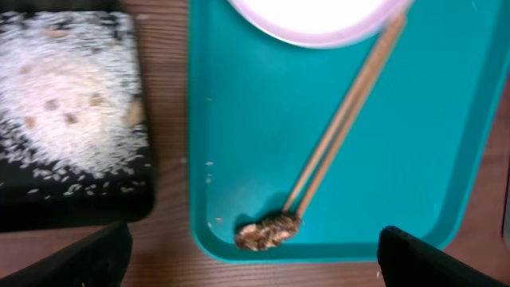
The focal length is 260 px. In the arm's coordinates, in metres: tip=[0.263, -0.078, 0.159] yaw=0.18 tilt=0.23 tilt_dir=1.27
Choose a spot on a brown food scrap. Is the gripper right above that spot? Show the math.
Brown food scrap: pixel (133, 118)
Where the gripper would land: (236, 137)
Offset right in the image ≈ -0.095 m
Offset up in the image ≈ 0.019 m
Image right, in the arm's axes = (cos(yaw), sin(yaw)) = (cos(0.18), sin(0.18)) = (0.984, 0.179)
Image up, in the arm's axes = (-sin(yaw), cos(yaw)) = (-0.179, 0.984)
Move = offset right × image right + offset up × image up = -0.095 × (0.984, 0.179) + 0.019 × (-0.179, 0.984) = (-0.097, 0.002) m
New position = tip + move = (0.263, -0.078) + (-0.097, 0.002) = (0.166, -0.076) m
Length of the move = √((-0.097)² + 0.002²) = 0.097 m
Lined up (within 0.02 m)? 0.097 ≥ 0.02, so no
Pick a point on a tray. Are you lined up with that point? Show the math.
Tray: pixel (269, 86)
Where the gripper would land: (236, 137)
Offset right in the image ≈ 0.031 m
Offset up in the image ≈ 0.048 m
Image right, in the arm's axes = (cos(yaw), sin(yaw)) = (cos(0.18), sin(0.18)) = (0.984, 0.179)
Image up, in the arm's axes = (-sin(yaw), cos(yaw)) = (-0.179, 0.984)
Move = offset right × image right + offset up × image up = 0.031 × (0.984, 0.179) + 0.048 × (-0.179, 0.984) = (0.022, 0.053) m
New position = tip + move = (0.263, -0.078) + (0.022, 0.053) = (0.285, -0.025) m
Length of the move = √(0.022² + 0.053²) = 0.057 m
Lined up (within 0.02 m)? 0.057 ≥ 0.02, so no
